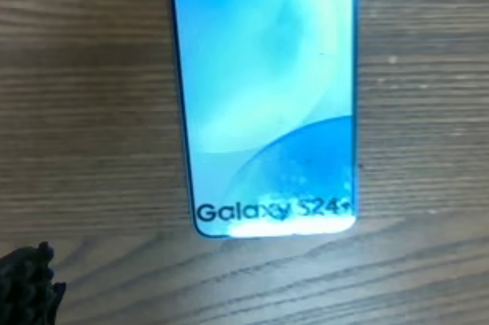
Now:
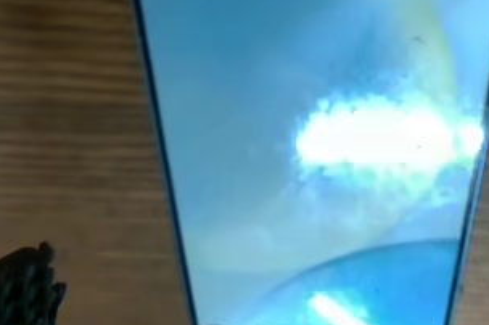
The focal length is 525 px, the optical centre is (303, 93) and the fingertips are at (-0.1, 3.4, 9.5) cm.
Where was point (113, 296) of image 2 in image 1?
[136, 193]
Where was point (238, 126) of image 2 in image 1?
[224, 44]
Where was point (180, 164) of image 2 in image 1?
[189, 74]
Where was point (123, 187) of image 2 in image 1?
[148, 103]
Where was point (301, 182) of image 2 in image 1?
[259, 79]
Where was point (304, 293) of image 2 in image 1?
[263, 168]
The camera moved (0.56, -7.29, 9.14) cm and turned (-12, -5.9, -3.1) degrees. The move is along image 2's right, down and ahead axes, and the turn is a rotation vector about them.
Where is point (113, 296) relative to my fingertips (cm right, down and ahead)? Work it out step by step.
Same point in image 1: (136, 193)
Lens distortion: small
Without the rotation = (136, 193) rotated by (12, 5.9, 3.1) degrees = (194, 73)
Parallax in y = 73 - 296 = -223 px
Pixels from centre = 73 - 93 = -20 px
Depth = (focal length * move down - pixels from centre * move ahead) / parallax = (525 * (-7.29) - (-20) * 9.14) / (-223) = (-3827.25 - (-182.8)) / (-223) = -3644.45 / (-223) = 16.3 cm
Right of the camera = (x - centre x) * depth / focal length = (113 - 303) * 16.3 / 525 = -5.9 cm
Down from the camera = (y - centre y) * depth / focal length = (296 - 93) * 16.3 / 525 = 6.3 cm
From the fingertips = (right, down, depth) - fingertips = (-5.9, 6.3, 16.3) - (-0.1, 3.4, 9.5) = (-5.8, 2.9, 6.8) cm
Is that point where the fingertips would close? no
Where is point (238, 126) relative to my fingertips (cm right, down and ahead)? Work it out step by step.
Same point in image 1: (224, 44)
Lens distortion: small
Without the rotation = (224, 44) rotated by (12, 5.9, 3.1) degrees = (282, -73)
Parallax in y = -73 - 126 = -199 px
Pixels from centre = -73 - 93 = -166 px
Depth = (focal length * move down - pixels from centre * move ahead) / parallax = (525 * (-7.29) - (-166) * 9.14) / (-199) = (-3827.25 - (-1517.24)) / (-199) = -2310.01 / (-199) = 11.6 cm
Right of the camera = (x - centre x) * depth / focal length = (238 - 303) * 11.6 / 525 = -1.4 cm
Down from the camera = (y - centre y) * depth / focal length = (126 - 93) * 11.6 / 525 = 0.7 cm
From the fingertips = (right, down, depth) - fingertips = (-1.4, 0.7, 11.6) - (-0.1, 3.4, 9.5) = (-1.3, -2.7, 2.1) cm
Is that point where the fingertips would close? no
